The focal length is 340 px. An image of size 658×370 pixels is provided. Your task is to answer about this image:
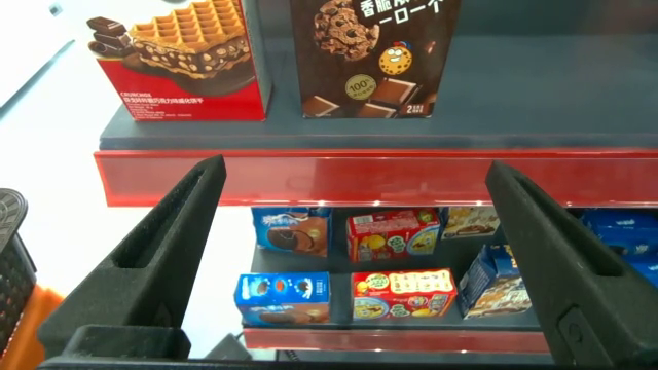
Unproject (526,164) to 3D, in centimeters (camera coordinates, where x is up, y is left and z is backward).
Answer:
(1.7, -13.1, -22.2)

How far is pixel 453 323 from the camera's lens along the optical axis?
504 millimetres

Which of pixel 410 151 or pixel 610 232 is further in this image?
pixel 610 232

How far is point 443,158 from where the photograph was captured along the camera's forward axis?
8.81 inches

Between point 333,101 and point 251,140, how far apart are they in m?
0.062

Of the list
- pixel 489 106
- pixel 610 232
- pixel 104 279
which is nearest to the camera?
pixel 104 279

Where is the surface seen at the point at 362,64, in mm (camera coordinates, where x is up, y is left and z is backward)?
(77, -21, -206)

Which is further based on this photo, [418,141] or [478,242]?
[478,242]

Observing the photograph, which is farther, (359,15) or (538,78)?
(538,78)

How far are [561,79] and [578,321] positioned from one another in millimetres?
262

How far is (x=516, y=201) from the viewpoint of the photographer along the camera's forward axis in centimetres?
10.7

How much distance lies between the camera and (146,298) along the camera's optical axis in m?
0.073

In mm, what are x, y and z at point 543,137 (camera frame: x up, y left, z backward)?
(36, -148, -231)

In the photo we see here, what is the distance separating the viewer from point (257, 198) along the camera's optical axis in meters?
0.246

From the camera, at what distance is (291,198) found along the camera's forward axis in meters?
0.245

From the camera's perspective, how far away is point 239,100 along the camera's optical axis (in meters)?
0.224

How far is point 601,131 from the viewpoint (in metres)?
0.234

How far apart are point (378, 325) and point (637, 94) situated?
405mm

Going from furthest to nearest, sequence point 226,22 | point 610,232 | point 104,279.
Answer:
point 610,232 → point 226,22 → point 104,279

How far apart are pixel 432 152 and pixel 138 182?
20.4 centimetres

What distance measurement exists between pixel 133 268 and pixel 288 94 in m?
0.203

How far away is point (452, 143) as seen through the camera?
0.230 metres

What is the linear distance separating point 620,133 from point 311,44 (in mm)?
221
